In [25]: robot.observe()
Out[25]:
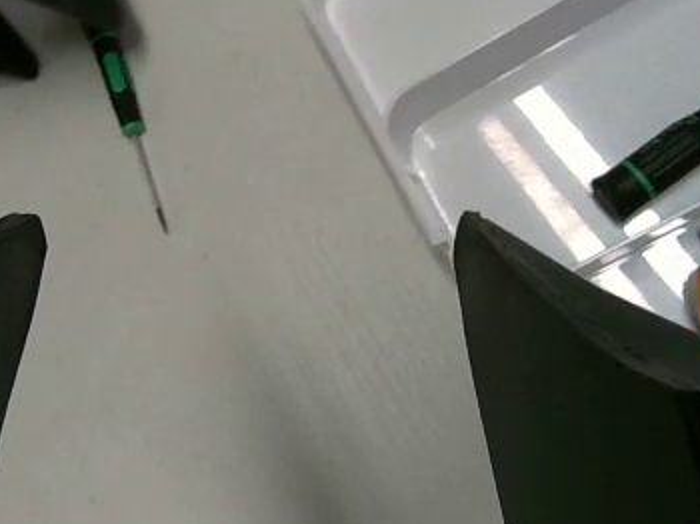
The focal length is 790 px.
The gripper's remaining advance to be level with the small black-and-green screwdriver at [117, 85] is 17 centimeters.
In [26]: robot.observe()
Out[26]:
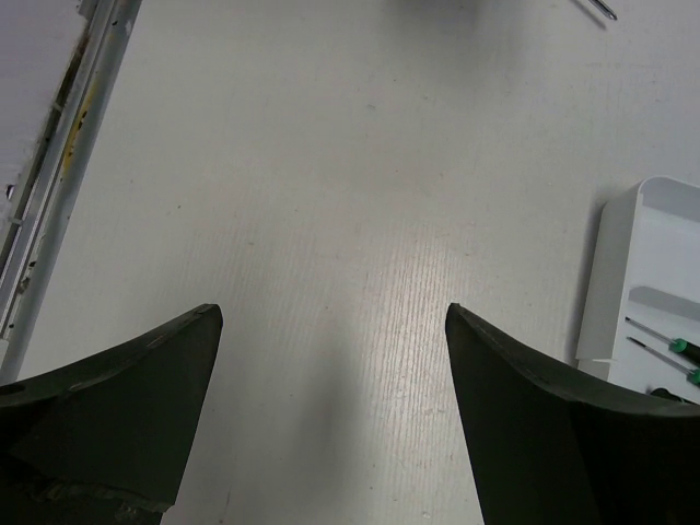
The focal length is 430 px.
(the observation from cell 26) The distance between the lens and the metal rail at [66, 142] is 32 centimeters.
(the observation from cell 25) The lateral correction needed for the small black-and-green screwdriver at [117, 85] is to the left.
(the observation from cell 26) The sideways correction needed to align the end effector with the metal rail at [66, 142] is 21 centimeters left.
